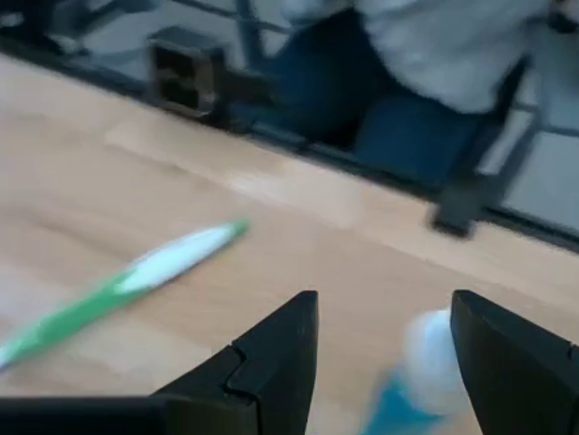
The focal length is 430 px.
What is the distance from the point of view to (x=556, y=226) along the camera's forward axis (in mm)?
252

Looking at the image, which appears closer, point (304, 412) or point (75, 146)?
point (304, 412)

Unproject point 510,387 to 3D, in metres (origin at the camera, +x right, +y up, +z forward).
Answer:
(0.039, -0.030, 0.071)

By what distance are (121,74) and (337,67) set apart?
19.00 inches

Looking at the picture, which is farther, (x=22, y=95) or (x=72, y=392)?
(x=22, y=95)

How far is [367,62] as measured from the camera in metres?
0.760

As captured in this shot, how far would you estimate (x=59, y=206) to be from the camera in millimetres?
257

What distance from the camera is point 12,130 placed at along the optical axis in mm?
302

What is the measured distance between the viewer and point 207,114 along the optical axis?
300mm

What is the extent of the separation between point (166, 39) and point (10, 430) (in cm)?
27.7

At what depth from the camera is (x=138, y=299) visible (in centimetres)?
21.6

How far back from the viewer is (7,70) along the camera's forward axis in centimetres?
35.0

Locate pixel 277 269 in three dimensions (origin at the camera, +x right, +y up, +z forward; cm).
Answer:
(-0.6, -2.7, 22.9)

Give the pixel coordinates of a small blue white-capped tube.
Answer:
(413,374)

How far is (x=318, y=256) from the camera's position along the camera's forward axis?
235 mm

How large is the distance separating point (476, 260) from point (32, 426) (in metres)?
0.233

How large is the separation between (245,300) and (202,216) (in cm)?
6.2

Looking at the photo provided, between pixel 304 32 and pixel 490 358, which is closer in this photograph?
pixel 490 358
